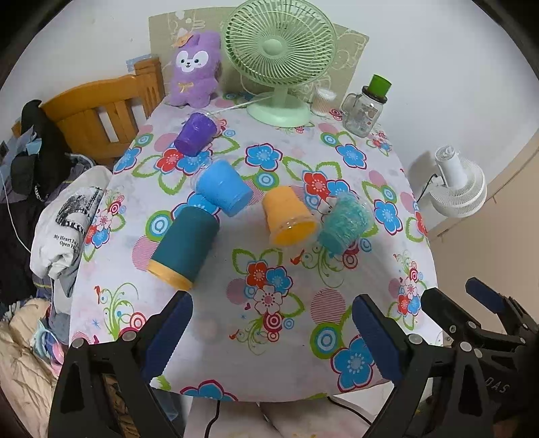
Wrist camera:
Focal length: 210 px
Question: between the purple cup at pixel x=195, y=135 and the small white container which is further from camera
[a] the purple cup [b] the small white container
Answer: [b] the small white container

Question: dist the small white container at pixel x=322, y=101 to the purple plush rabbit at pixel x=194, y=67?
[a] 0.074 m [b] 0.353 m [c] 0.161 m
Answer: [b] 0.353 m

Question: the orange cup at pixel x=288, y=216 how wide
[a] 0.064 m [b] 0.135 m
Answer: [a] 0.064 m

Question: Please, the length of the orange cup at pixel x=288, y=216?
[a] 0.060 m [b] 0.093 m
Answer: [b] 0.093 m

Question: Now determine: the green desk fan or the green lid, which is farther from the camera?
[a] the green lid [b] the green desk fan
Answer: [a] the green lid

